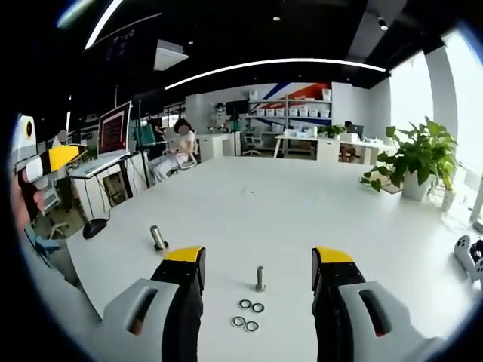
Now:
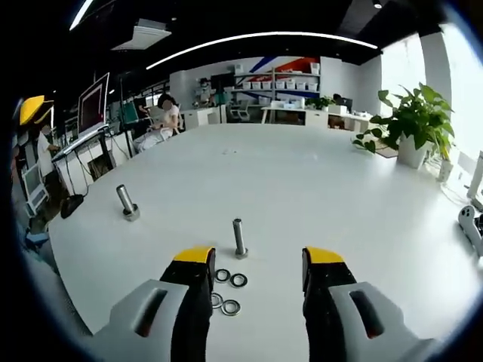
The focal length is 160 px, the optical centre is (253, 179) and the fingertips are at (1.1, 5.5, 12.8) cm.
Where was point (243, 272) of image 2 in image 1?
[261, 302]
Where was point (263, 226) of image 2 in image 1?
[278, 267]
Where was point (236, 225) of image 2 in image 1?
[259, 270]
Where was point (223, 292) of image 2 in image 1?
[246, 315]
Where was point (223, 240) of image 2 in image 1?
[246, 279]
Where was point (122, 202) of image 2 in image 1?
[154, 239]
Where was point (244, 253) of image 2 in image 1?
[263, 288]
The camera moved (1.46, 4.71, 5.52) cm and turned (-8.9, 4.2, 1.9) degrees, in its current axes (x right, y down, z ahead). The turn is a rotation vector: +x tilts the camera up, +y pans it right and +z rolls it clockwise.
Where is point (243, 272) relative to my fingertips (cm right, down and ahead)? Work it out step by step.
In image 1: (261, 302)
Lens distortion: too large to triangulate
Depth by eye ≈ 15.9 cm
Right of the camera ≈ -1.1 cm
Down from the camera ≈ 10.6 cm
From the fingertips = (right, down, depth) - fingertips = (-1.1, 10.6, 15.9) - (1.1, 5.5, 12.8) = (-2.2, 5.1, 3.1) cm
Would the fingertips close on that exact spot? no
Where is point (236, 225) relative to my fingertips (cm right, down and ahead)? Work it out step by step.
In image 1: (259, 270)
Lens distortion: too large to triangulate
Depth by eye ≈ 15.1 cm
Right of the camera = (x - centre x) · depth / focal length = (236 - 253) · 15.1 / 160 = -1.6 cm
Down from the camera = (y - centre y) · depth / focal length = (225 - 179) · 15.1 / 160 = 4.3 cm
From the fingertips = (right, down, depth) - fingertips = (-1.6, 4.3, 15.1) - (1.1, 5.5, 12.8) = (-2.7, -1.2, 2.3) cm
Would the fingertips close on that exact spot? no
